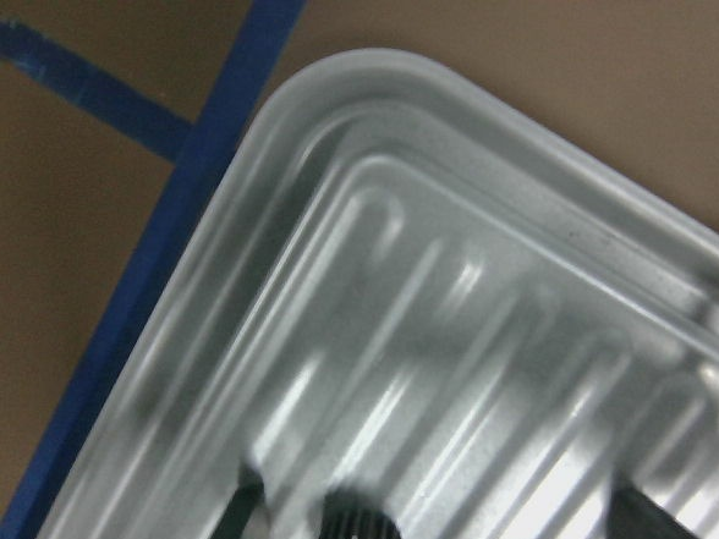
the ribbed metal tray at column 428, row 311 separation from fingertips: 6.0 centimetres
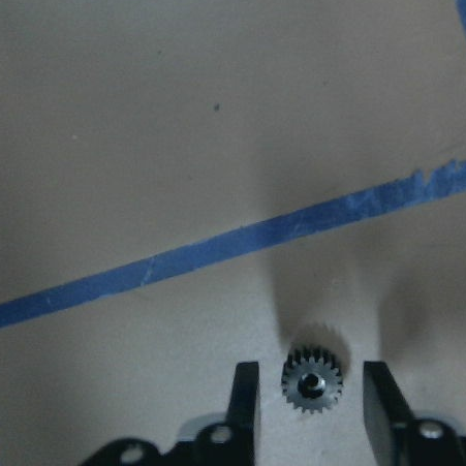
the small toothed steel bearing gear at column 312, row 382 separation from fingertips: 1.5 centimetres
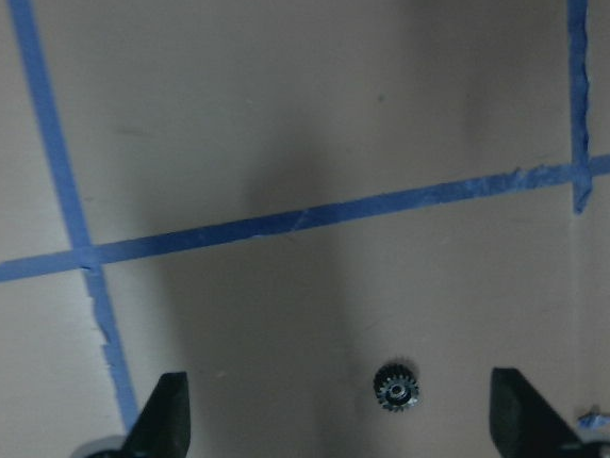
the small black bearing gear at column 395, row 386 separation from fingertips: 10.8 centimetres
